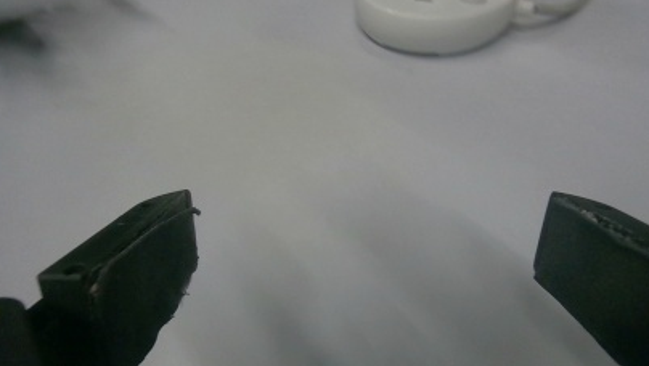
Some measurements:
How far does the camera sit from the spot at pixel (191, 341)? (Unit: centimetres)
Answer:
13.8 centimetres
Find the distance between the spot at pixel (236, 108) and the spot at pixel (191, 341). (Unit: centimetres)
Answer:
14.5 centimetres
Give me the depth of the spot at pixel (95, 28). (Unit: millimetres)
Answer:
326 millimetres
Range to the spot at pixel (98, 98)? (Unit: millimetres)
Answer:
252 millimetres
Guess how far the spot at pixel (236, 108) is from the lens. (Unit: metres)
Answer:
0.230 metres
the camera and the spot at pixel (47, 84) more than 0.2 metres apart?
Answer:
yes
